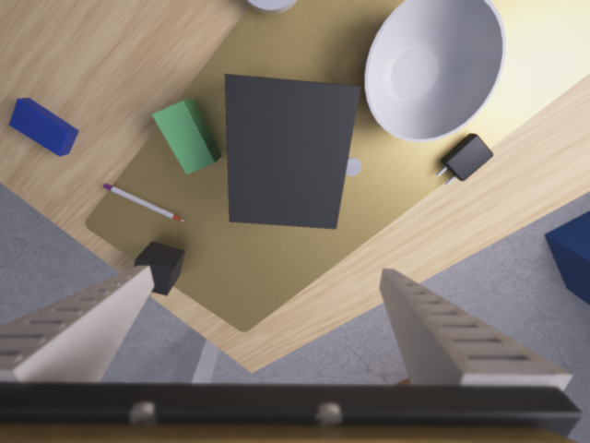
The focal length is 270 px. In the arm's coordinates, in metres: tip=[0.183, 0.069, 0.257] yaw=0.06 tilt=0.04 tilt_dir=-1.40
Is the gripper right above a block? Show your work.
Block: at (188, 135)
Going straight down, the gripper lands at: (282, 162)
Gap right in the image ≈ -0.106 m
Gap up in the image ≈ 0.017 m
Image right, in the arm's axes = (cos(yaw), sin(yaw)) = (cos(0.06), sin(0.06)) = (0.998, 0.060)
Image up, in the arm's axes = (-sin(yaw), cos(yaw)) = (-0.060, 0.998)
Move = gap right * image right + gap up * image up = -0.106 * (0.998, 0.060) + 0.017 * (-0.060, 0.998) = (-0.107, 0.011) m
Target = tip + move = (0.183, 0.069) + (-0.107, 0.011) = (0.076, 0.080) m
Distance to move = sqrt((-0.107)^2 + 0.011^2) = 0.108 m
Lined up (within 0.02 m)? 0.108 >= 0.02, so no
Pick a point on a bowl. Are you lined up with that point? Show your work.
Bowl: at (434, 66)
Going straight down, the gripper lands at: (282, 162)
Gap right in the image ≈ 0.166 m
Gap up in the image ≈ 0.089 m
Image right, in the arm's axes = (cos(yaw), sin(yaw)) = (cos(0.06), sin(0.06)) = (0.998, 0.060)
Image up, in the arm's axes = (-sin(yaw), cos(yaw)) = (-0.060, 0.998)
Move = gap right * image right + gap up * image up = 0.166 * (0.998, 0.060) + 0.089 * (-0.060, 0.998) = (0.160, 0.099) m
Target = tip + move = (0.183, 0.069) + (0.160, 0.099) = (0.343, 0.168) m
Distance to move = sqrt(0.160^2 + 0.099^2) = 0.188 m
Lined up (within 0.02 m)? 0.188 >= 0.02, so no
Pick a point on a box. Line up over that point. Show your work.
Box: at (288, 149)
Going straight down, the gripper lands at: (282, 162)
Gap right in the image ≈ 0.005 m
Gap up in the image ≈ 0.013 m
Image right, in the arm's axes = (cos(yaw), sin(yaw)) = (cos(0.06), sin(0.06)) = (0.998, 0.060)
Image up, in the arm's axes = (-sin(yaw), cos(yaw)) = (-0.060, 0.998)
Move = gap right * image right + gap up * image up = 0.005 * (0.998, 0.060) + 0.013 * (-0.060, 0.998) = (0.004, 0.013) m
Target = tip + move = (0.183, 0.069) + (0.004, 0.013) = (0.187, 0.082) m
Distance to move = sqrt(0.004^2 + 0.013^2) = 0.014 m
Already lined up (within 0.02 m)? 0.014 < 0.02, so yes
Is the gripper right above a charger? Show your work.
Charger: at (466, 158)
Going straight down, the gripper lands at: (282, 162)
Gap right in the image ≈ 0.223 m
Gap up in the image ≈ -0.009 m
Image right, in the arm's axes = (cos(yaw), sin(yaw)) = (cos(0.06), sin(0.06)) = (0.998, 0.060)
Image up, in the arm's axes = (-sin(yaw), cos(yaw)) = (-0.060, 0.998)
Move = gap right * image right + gap up * image up = 0.223 * (0.998, 0.060) + (-0.009) * (-0.060, 0.998) = (0.223, 0.004) m
Target = tip + move = (0.183, 0.069) + (0.223, 0.004) = (0.406, 0.073) m
Distance to move = sqrt(0.223^2 + 0.004^2) = 0.223 m
Lined up (within 0.02 m)? 0.223 >= 0.02, so no
